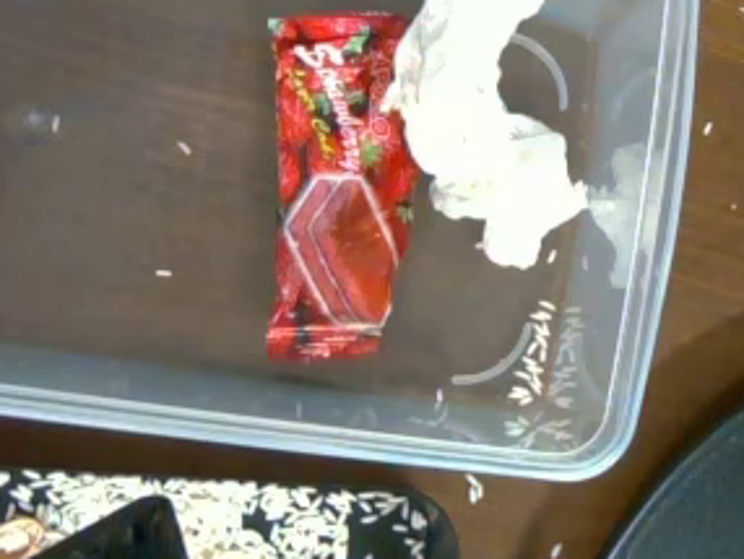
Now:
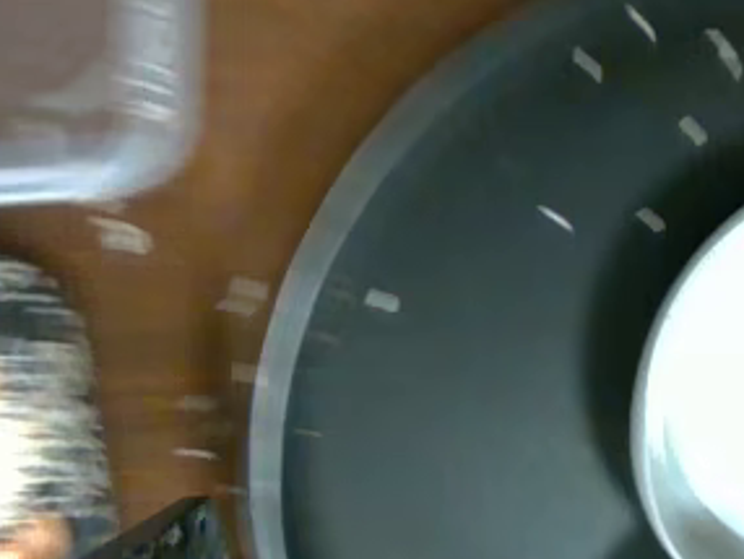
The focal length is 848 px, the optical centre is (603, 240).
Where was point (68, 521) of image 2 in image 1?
out of view
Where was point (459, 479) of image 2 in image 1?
out of view
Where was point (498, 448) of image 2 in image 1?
out of view
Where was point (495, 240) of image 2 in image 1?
out of view
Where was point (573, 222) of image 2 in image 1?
out of view
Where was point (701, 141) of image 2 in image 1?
out of view
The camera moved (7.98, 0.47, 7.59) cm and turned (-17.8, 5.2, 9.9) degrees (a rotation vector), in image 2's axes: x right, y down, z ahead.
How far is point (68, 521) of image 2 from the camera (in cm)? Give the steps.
In image 1: out of view, so can't triangulate
Estimated depth ≈ 26.6 cm
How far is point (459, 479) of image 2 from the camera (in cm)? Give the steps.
In image 1: out of view, so can't triangulate
Estimated depth ≈ 30.6 cm
